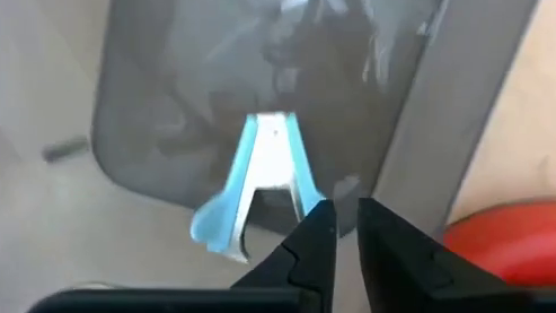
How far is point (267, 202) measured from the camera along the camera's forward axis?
0.157m

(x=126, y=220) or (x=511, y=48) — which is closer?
(x=511, y=48)

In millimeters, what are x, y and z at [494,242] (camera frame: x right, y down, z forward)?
(81, 32, 129)

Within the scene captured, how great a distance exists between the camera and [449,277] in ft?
0.192

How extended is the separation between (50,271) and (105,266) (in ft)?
0.089

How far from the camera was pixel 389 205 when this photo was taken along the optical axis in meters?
0.151

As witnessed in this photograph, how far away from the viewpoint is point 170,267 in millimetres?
173

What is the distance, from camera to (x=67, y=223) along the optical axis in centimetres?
17.3

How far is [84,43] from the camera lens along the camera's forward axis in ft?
0.496

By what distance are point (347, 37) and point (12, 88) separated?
13.9cm

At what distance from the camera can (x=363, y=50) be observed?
137 mm

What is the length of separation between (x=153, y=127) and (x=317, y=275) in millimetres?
115

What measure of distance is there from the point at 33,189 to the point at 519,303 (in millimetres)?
189

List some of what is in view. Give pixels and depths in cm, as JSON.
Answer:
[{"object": "light-blue staple remover", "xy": [258, 180], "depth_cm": 13.4}]

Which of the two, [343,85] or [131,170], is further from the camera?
[131,170]

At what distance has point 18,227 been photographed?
176 mm

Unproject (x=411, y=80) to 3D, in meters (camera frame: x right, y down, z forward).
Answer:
(0.052, -0.029, 0.137)

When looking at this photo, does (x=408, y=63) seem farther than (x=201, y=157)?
No
